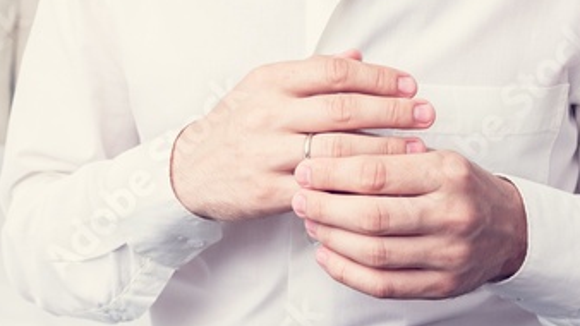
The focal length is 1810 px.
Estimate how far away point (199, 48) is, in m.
1.233
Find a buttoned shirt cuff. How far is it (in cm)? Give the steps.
Location: (160, 208)
Edge pixels: (138, 146), (182, 265)
Size in pixels = √((182 − 138)² + (265 − 146)²) = 127 px
Actual size ≈ 8.2 cm
Depth = focal length × actual size / size in pixels = 1810 × 8.2 / 127 = 116.9 cm
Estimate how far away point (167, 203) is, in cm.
115.1
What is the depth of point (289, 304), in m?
1.195
